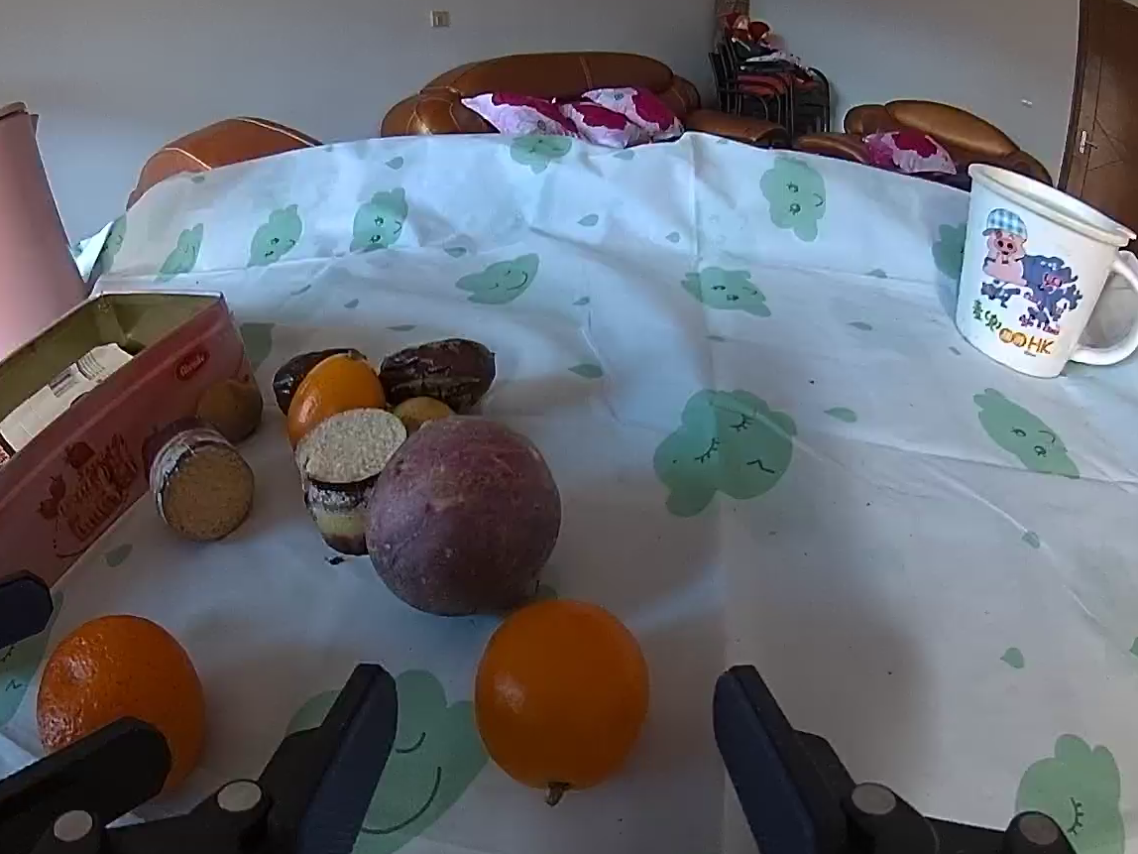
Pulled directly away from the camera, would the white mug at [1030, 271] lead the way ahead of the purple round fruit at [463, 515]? Yes
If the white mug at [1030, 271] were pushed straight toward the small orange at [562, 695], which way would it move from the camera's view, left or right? Left
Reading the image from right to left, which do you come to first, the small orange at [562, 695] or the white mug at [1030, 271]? The white mug
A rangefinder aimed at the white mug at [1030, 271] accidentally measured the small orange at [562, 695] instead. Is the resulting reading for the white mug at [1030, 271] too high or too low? Too low
